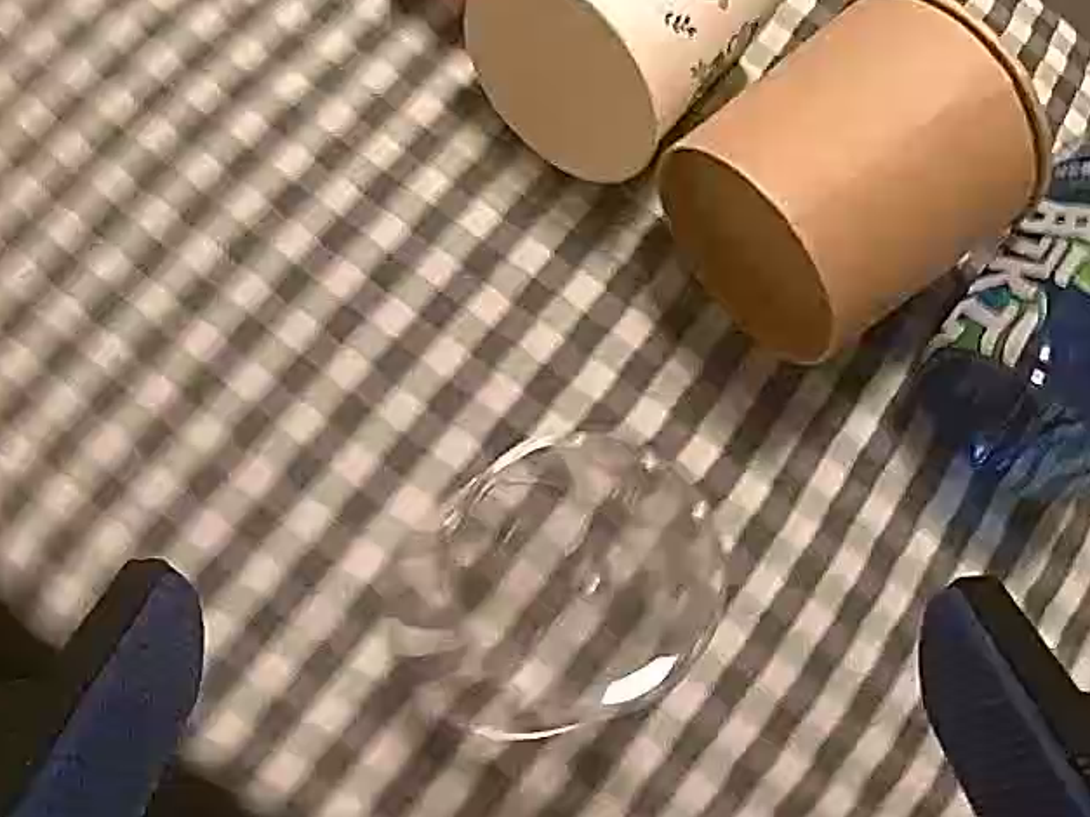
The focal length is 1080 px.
**Does the brown cup surpass 0.039m in width?
a. Yes
b. No**
a. Yes

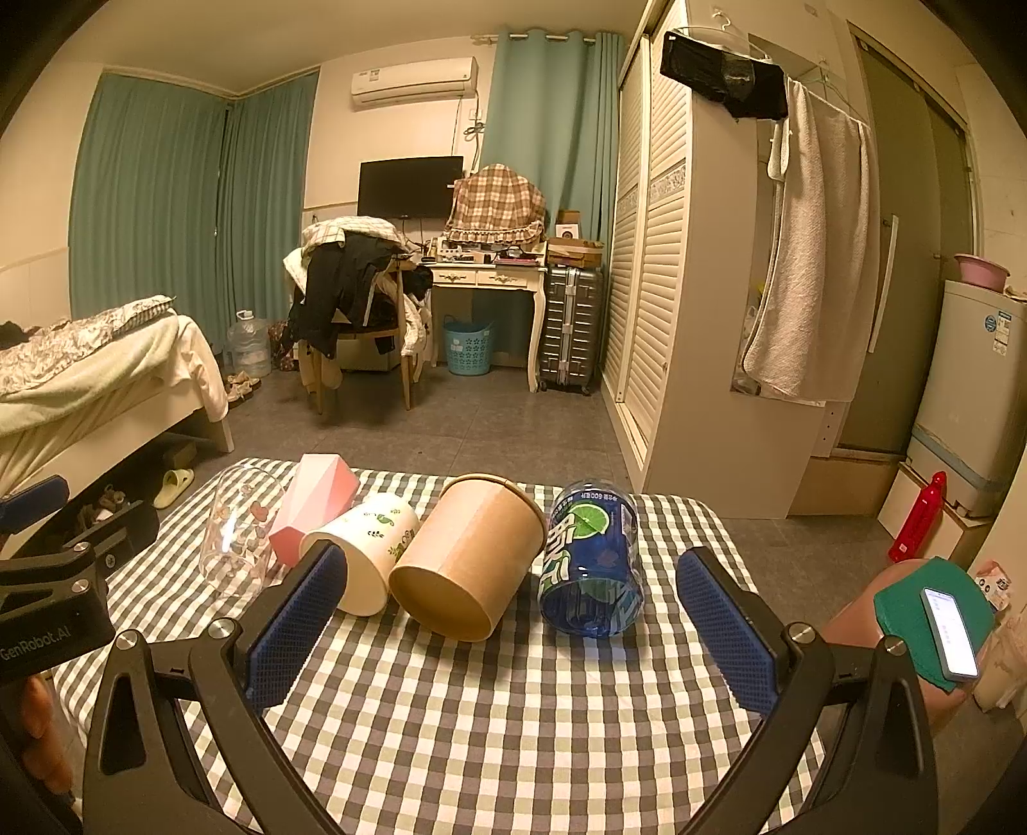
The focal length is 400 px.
**Does the brown paper cup surpass 0.1m in width?
a. Yes
b. No**
b. No

